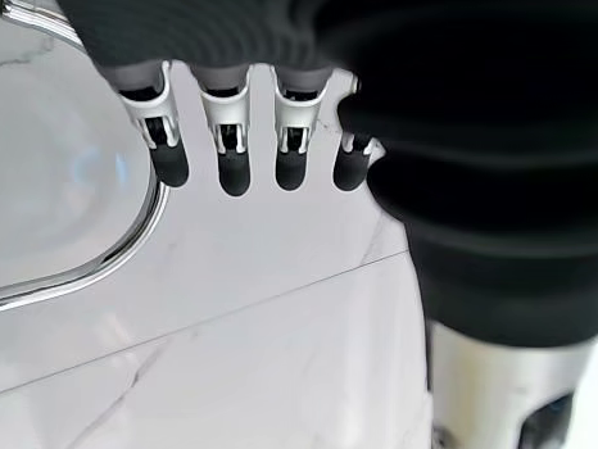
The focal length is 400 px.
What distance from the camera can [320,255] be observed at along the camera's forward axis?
2.083ft

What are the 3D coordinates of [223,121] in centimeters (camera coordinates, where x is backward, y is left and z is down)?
(-13.8, 2.5, -3.4)

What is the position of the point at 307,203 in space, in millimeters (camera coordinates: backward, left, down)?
(-599, -11, -30)

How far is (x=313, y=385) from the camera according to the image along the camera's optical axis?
68.9 centimetres

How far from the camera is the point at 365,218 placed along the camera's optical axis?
0.681 m

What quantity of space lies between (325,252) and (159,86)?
0.542 metres

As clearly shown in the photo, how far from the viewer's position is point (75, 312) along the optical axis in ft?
1.410

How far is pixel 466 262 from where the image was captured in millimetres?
59

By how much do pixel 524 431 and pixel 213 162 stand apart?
464mm

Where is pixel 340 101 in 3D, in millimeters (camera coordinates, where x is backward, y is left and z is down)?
(-71, -7, -21)

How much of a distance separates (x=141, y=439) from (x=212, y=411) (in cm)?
10.2

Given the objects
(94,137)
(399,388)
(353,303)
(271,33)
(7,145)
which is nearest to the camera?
(271,33)

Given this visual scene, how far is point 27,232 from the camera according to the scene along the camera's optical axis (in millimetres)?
394

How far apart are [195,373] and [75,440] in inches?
6.27

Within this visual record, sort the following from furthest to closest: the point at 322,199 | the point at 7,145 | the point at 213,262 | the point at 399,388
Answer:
1. the point at 399,388
2. the point at 322,199
3. the point at 213,262
4. the point at 7,145

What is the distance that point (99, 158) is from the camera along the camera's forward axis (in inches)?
16.64

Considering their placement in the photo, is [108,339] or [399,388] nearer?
[108,339]

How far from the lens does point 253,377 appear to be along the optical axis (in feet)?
1.971

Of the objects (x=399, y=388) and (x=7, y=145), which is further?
(x=399, y=388)

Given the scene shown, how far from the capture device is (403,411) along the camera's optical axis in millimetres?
888

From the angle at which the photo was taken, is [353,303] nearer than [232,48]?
No

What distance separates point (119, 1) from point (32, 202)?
15.79 inches
